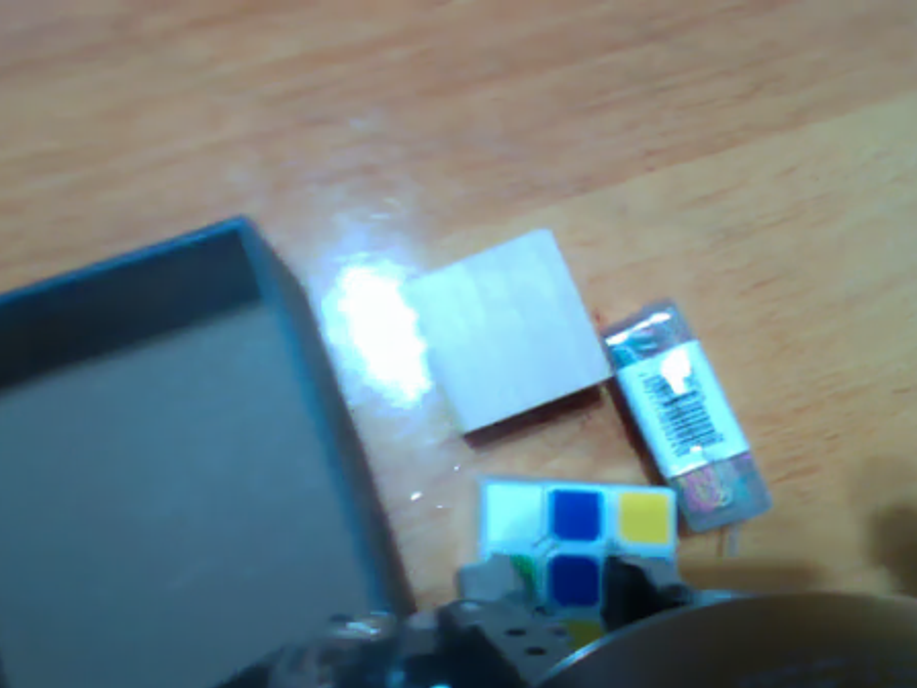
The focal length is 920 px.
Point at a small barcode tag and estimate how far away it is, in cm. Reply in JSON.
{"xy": [684, 443], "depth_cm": 34.2}
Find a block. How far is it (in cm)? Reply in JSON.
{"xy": [510, 334], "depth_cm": 34.5}
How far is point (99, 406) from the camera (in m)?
0.391
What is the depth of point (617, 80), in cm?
39.5
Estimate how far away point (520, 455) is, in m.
0.395
